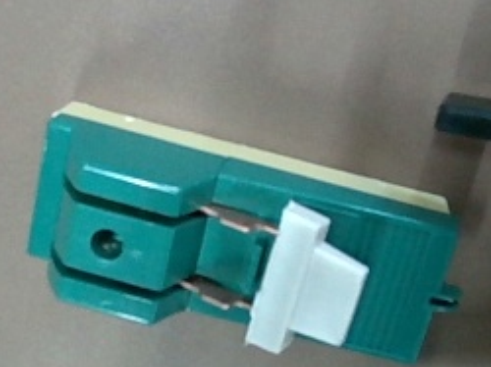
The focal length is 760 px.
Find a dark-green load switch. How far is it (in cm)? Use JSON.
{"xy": [160, 222], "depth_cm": 19.1}
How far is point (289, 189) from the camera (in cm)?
20.0
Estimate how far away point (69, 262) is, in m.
0.20
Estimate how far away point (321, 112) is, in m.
0.22
